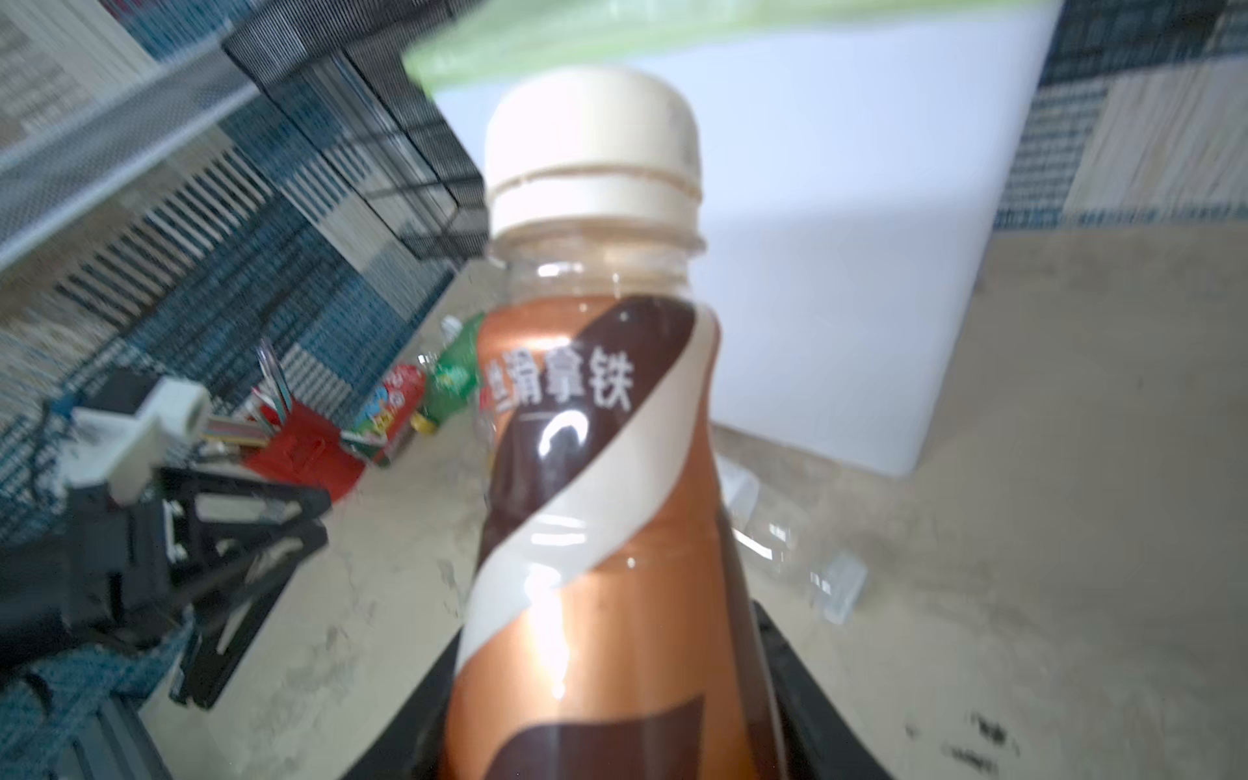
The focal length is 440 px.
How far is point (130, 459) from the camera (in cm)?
23.7
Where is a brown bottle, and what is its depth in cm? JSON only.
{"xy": [574, 656], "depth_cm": 5.8}
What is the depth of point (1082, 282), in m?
0.36
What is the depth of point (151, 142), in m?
0.46
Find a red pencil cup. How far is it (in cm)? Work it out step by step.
Position in the image: (301, 456)
Opposite edges: (274, 435), (354, 485)
Span in the image = √((354 - 274)² + (485 - 435)²) = 94 px
True span ≈ 10.9 cm
Distance = focal length · true span / span in the image = 440 · 10.9 / 94 = 51.0 cm
